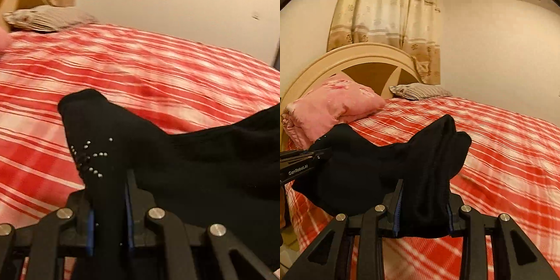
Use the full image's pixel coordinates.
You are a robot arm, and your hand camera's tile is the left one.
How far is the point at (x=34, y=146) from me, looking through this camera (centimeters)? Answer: About 27.2 centimeters from the camera.
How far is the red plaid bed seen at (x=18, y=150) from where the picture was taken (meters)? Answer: Roughly 0.259 meters from the viewpoint.
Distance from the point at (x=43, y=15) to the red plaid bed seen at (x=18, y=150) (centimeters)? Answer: About 97.2 centimeters.
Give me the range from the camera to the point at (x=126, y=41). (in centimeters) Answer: 87.2 centimeters, roughly.
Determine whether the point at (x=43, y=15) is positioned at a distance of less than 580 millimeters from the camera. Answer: Nope.
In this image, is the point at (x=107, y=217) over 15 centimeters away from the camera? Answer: Nope.
